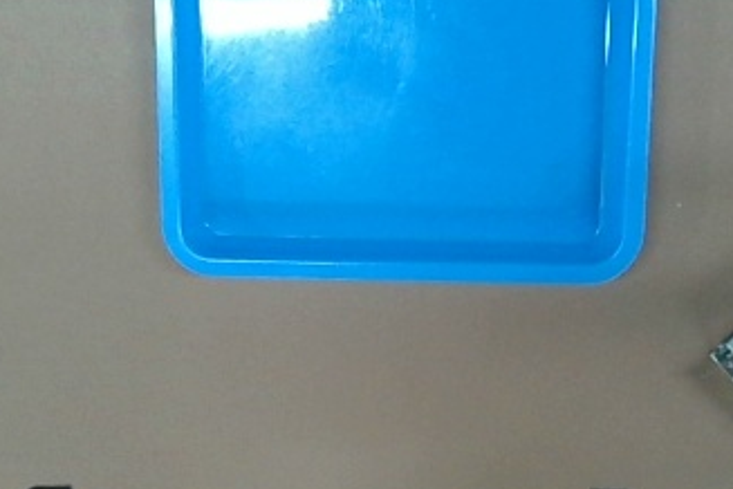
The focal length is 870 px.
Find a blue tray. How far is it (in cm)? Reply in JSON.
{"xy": [406, 70], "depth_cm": 60.8}
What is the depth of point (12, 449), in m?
0.669
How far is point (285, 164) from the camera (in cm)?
62.2
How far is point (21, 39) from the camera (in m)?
0.618
